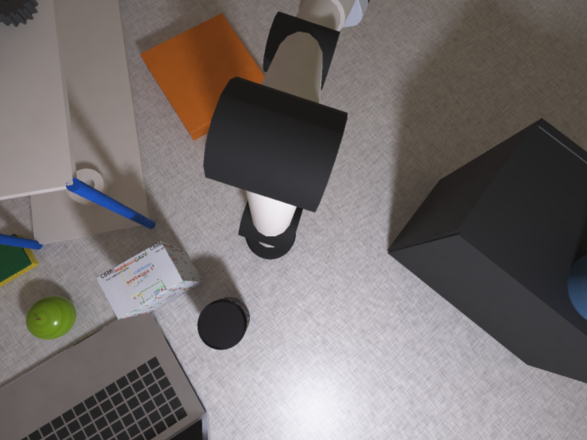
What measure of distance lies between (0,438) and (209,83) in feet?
2.254

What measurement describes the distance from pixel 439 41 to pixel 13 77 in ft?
2.508

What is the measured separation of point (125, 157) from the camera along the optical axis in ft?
2.293

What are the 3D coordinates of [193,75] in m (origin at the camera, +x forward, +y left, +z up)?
(0.706, 0.188, 0.272)

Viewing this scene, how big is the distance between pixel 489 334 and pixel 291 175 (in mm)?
643

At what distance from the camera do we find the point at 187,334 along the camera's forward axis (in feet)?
2.179

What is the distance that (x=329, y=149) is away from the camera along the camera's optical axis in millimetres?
218

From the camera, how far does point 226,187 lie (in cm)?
71.3

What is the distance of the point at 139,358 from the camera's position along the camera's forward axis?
641 millimetres

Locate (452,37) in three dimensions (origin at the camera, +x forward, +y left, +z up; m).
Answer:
(0.803, -0.343, 0.394)

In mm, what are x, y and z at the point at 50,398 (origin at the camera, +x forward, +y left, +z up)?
(622, 398, -292)

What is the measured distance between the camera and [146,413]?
0.628m

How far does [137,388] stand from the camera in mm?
632

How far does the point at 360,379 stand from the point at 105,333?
17.68 inches

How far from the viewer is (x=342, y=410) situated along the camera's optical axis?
26.03 inches

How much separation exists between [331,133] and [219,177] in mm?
76

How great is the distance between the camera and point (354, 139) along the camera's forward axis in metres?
0.748

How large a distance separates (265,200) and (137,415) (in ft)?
1.724
